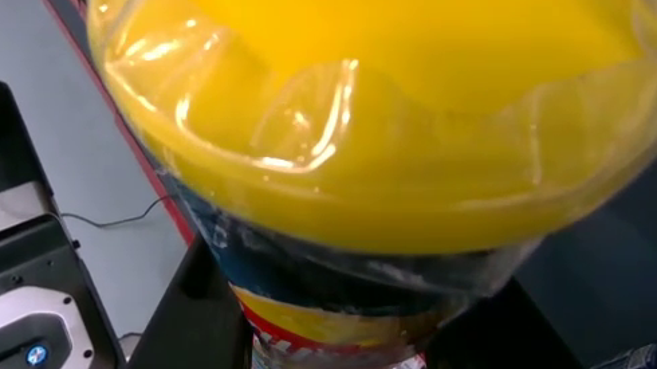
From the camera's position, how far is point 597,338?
26.6 cm

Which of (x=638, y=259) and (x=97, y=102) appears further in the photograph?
(x=97, y=102)

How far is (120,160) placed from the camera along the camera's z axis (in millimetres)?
1401

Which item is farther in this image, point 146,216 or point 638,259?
point 146,216

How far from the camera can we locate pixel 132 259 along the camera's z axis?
1240 mm

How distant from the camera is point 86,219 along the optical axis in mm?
1292

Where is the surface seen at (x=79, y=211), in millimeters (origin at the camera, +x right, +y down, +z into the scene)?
(-766, 83, 1302)

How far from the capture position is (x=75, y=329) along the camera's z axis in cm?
39.7

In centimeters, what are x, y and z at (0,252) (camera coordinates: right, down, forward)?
(-33.5, 7.0, 42.5)

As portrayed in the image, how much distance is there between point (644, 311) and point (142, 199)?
1299mm

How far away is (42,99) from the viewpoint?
1521mm

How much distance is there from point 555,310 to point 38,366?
0.42m

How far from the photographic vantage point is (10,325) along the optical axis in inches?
15.43

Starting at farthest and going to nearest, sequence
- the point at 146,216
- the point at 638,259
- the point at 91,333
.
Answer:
the point at 146,216, the point at 91,333, the point at 638,259

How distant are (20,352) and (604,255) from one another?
1.562 ft

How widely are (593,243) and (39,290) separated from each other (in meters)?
0.47

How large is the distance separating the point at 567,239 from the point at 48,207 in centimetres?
48.4

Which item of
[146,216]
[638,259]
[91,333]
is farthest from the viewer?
[146,216]

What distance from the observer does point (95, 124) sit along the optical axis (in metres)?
1.47

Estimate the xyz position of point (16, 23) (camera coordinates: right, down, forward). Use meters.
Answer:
(-1.290, -0.667, 1.727)

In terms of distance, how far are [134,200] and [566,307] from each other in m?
1.29

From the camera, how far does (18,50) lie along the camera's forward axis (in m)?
1.65

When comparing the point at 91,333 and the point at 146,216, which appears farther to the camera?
the point at 146,216
